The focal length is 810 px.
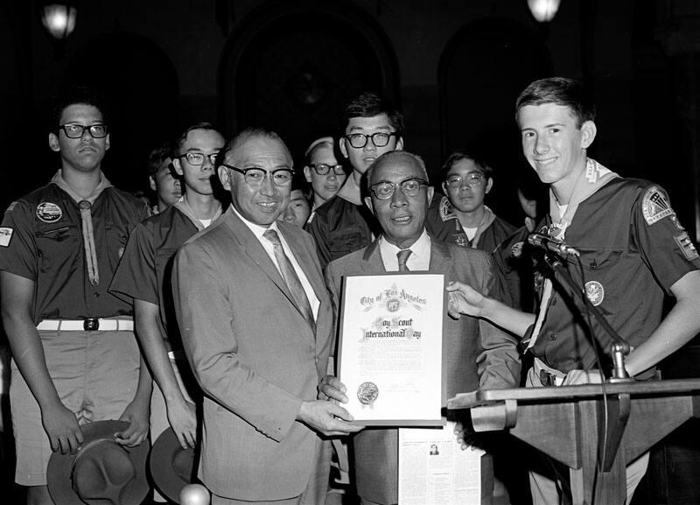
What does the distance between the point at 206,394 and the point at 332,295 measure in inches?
26.4

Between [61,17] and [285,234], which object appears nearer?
[285,234]

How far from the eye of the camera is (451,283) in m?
3.07

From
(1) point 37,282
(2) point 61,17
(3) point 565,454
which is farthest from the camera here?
(2) point 61,17

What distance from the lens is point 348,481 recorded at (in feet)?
11.5

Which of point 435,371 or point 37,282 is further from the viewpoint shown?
point 37,282

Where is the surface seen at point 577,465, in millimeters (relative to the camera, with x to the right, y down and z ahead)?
(647, 606, 2320)

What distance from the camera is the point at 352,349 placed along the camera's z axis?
2.89 meters

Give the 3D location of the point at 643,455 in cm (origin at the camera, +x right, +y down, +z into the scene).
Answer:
(97, 67, 270)

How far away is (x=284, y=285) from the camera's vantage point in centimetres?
293

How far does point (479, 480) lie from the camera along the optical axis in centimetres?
300

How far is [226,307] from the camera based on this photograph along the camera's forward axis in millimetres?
2801

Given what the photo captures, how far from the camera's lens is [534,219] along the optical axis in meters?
5.09

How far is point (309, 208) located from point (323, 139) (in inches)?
17.0

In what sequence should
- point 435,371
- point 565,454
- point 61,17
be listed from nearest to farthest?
point 565,454 < point 435,371 < point 61,17

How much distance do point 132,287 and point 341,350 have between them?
1.22 m

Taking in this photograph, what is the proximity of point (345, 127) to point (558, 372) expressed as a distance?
172 centimetres

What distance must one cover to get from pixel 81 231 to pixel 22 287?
14.5 inches

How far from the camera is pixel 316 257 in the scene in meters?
3.26

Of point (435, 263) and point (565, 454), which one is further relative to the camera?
point (435, 263)

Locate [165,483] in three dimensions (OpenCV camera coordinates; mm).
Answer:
(-805, 1010, 3559)

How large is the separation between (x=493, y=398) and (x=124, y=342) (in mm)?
2233

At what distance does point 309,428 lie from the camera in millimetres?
2877
